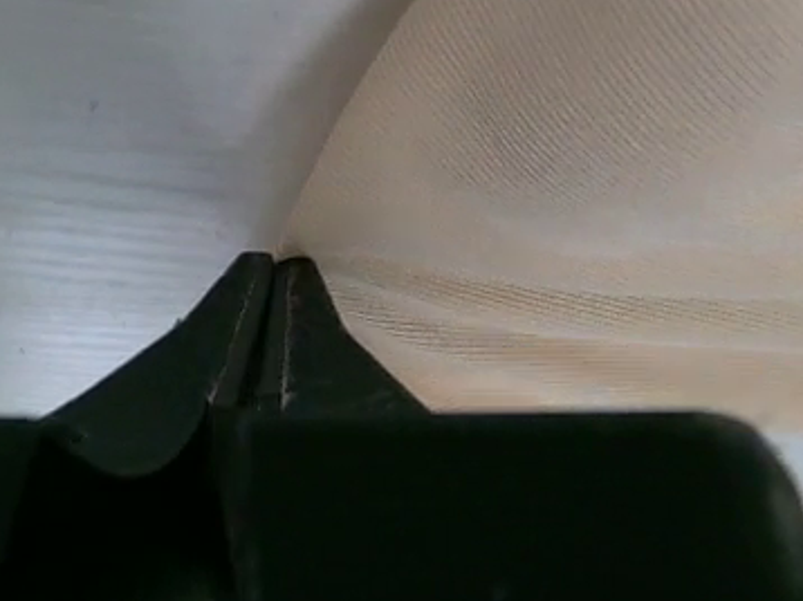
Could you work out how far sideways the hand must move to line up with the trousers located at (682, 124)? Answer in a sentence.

The side-to-side move that centers the gripper on the trousers located at (682, 124) is 62 millimeters right.

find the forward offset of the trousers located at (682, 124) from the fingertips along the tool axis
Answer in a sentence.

Along where the gripper points, the separation between its tips and the trousers located at (682, 124) is 8 millimeters.

